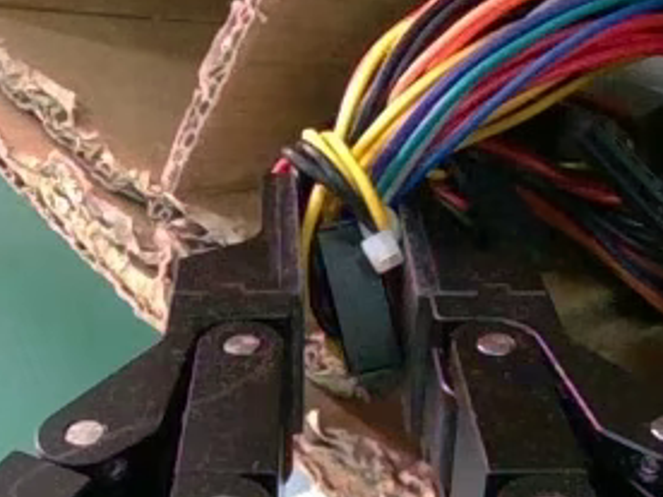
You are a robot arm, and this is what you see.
Between the spot at <61, 49> and the spot at <202, 166>, the one more in the foreground is the spot at <202, 166>.
From the camera's viewpoint, the farther of the spot at <114, 195> and the spot at <380, 466> is the spot at <114, 195>.
Of the spot at <162, 58> and the spot at <106, 147>, nearest the camera position is the spot at <106, 147>.
From the lens, the spot at <3, 116> is about 222 mm away.
The 3D distance between the spot at <3, 116> and the spot at <380, 466> comes to 116 mm.
The segment joining the spot at <202, 166> and the spot at <114, 195> has a length of 22 mm.
